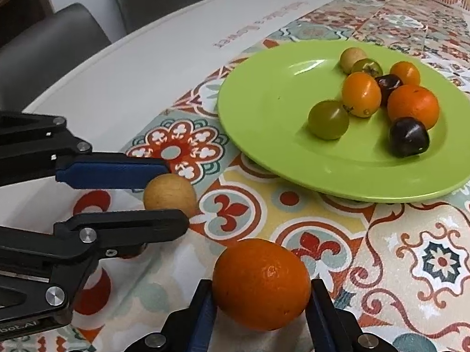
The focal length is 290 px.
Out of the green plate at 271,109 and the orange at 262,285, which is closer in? the orange
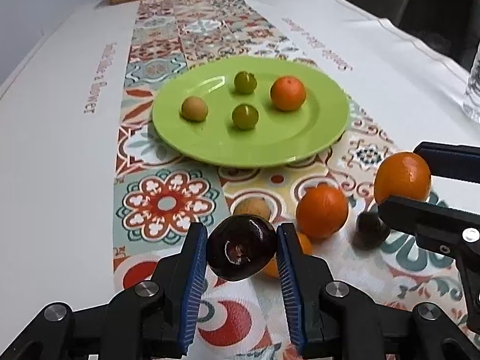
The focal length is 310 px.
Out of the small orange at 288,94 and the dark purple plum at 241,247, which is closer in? the dark purple plum
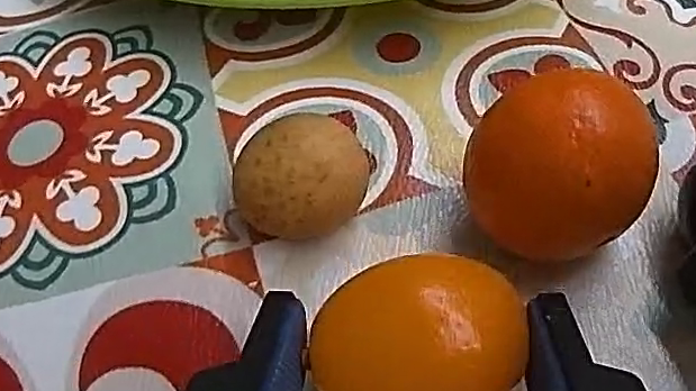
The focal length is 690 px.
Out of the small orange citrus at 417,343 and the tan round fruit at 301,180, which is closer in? the small orange citrus
